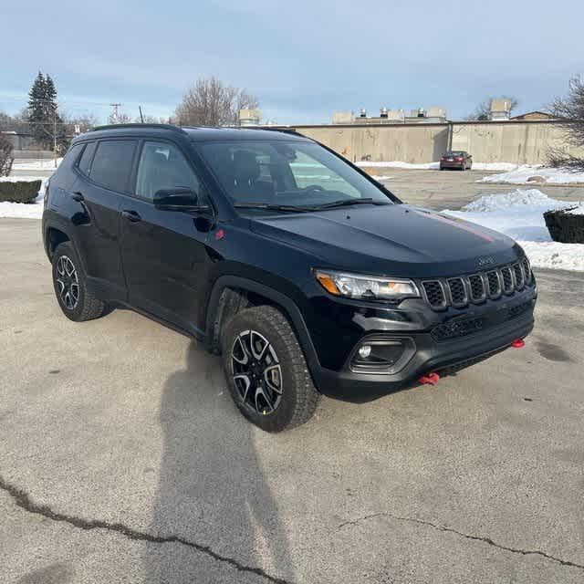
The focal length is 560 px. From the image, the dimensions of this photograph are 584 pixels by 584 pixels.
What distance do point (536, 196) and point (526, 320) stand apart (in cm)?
1549

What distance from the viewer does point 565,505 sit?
110 inches

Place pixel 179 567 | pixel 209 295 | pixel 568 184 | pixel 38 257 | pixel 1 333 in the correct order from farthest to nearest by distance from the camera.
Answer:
pixel 568 184
pixel 38 257
pixel 1 333
pixel 209 295
pixel 179 567

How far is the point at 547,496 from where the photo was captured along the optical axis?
2863mm

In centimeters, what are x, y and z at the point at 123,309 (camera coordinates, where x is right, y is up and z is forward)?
(-177, -19, 593)

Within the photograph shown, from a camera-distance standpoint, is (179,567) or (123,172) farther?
(123,172)

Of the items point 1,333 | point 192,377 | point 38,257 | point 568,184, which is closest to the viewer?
point 192,377

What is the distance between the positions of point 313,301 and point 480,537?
1.36m

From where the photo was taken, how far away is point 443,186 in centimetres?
2822

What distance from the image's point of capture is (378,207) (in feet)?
13.4

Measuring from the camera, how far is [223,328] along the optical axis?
3727 millimetres

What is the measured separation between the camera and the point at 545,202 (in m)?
16.9

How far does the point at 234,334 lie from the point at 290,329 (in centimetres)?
46

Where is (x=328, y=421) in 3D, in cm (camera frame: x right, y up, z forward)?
(23, -83, 360)

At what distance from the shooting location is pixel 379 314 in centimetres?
286

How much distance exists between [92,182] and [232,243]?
2.07 meters

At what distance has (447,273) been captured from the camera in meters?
3.02

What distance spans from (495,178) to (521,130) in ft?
62.8

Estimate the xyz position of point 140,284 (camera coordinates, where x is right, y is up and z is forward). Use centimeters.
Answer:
(-115, 6, 426)

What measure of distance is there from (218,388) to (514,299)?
2094 mm

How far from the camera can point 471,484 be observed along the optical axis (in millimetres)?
2961

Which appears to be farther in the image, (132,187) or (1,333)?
(1,333)

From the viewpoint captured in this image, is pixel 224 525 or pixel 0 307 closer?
pixel 224 525
